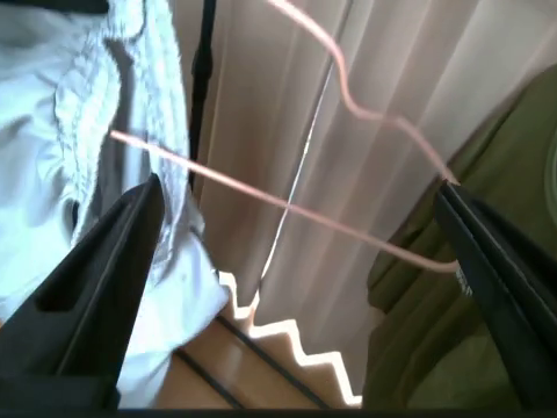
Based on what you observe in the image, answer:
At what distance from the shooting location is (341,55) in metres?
0.673

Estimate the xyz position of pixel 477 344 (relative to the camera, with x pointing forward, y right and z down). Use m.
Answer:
(0.383, 0.201, 0.136)

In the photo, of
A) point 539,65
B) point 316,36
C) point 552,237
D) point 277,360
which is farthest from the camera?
point 277,360

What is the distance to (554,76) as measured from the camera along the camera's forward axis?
48.8cm

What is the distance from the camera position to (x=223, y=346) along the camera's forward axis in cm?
117.7

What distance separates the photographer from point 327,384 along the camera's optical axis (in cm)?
116.2

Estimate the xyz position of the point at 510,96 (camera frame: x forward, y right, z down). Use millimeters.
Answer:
(584, 355, -171)

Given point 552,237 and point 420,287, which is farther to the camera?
point 420,287

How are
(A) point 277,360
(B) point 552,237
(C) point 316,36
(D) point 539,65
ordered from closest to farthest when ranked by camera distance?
(B) point 552,237 < (D) point 539,65 < (C) point 316,36 < (A) point 277,360

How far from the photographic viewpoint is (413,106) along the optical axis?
653mm

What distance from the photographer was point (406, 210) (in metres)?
0.767

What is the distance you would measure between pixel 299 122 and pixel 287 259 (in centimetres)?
39.9

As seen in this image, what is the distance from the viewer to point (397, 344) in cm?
63.0

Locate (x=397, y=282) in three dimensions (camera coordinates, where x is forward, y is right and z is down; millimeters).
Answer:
(760, 238, 147)

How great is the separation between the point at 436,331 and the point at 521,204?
0.198 m

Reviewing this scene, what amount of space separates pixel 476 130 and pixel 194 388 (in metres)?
0.960

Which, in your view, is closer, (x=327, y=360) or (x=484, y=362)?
(x=484, y=362)

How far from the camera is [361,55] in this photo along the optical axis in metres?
0.656

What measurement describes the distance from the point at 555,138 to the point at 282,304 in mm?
881

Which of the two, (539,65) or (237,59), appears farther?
(237,59)

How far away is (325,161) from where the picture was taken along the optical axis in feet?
2.645

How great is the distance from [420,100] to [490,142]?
0.424ft

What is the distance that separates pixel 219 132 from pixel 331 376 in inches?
31.97
